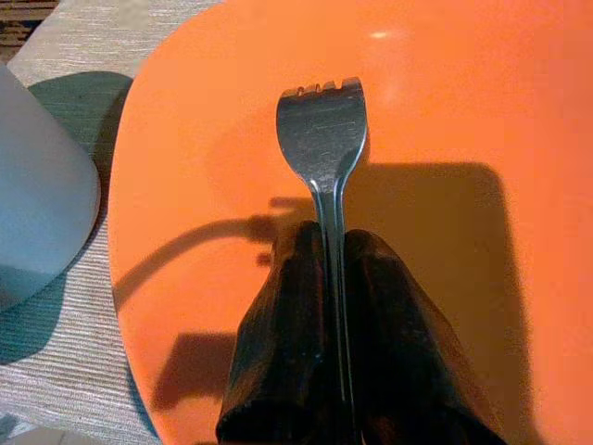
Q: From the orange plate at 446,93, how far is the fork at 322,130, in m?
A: 0.058m
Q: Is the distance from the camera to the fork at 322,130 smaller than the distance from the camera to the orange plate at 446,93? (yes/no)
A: yes
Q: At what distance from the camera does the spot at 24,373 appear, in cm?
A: 12.8cm
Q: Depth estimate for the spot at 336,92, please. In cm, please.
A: 11.5cm
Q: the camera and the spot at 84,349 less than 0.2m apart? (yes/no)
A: yes
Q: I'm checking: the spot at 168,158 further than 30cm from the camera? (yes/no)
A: no
